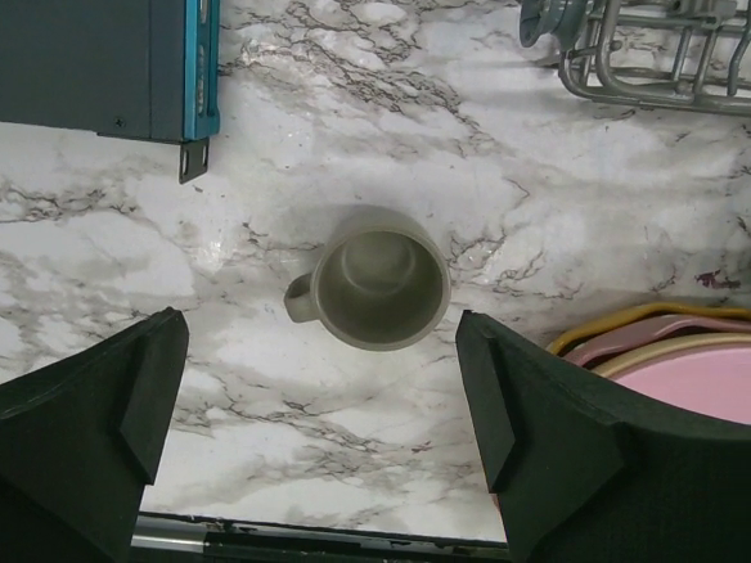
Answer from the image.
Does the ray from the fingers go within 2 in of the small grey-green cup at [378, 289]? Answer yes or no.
No
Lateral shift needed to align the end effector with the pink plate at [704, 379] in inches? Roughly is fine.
Right: 7 in
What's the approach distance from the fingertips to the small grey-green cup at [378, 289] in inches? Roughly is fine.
4 in
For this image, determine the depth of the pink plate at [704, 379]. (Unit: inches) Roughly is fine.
9 in
